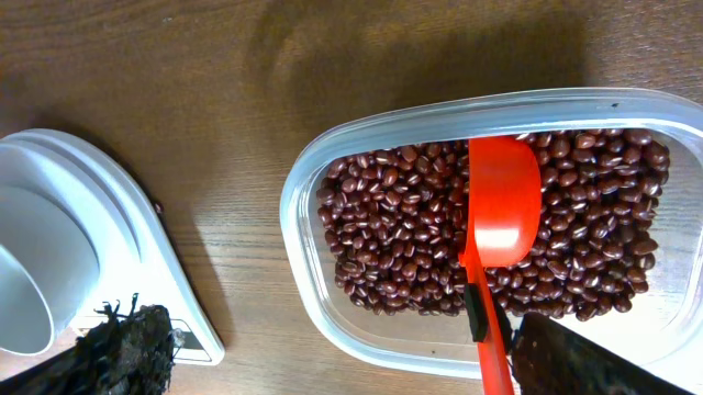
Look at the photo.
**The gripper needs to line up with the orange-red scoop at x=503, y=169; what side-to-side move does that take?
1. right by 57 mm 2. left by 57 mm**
1

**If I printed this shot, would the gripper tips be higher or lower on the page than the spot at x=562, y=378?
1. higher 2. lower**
1

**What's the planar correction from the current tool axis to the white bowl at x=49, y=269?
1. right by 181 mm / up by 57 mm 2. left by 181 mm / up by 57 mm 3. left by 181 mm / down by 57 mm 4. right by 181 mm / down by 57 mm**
3

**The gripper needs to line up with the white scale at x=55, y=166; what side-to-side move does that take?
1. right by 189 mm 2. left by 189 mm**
2

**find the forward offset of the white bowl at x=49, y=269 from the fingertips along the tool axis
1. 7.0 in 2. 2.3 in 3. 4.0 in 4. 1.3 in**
3

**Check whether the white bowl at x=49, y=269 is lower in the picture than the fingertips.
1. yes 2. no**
2

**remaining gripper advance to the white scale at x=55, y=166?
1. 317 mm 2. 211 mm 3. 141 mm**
3

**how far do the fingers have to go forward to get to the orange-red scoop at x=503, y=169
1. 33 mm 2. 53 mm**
2

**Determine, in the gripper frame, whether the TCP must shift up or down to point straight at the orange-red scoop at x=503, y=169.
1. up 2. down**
1

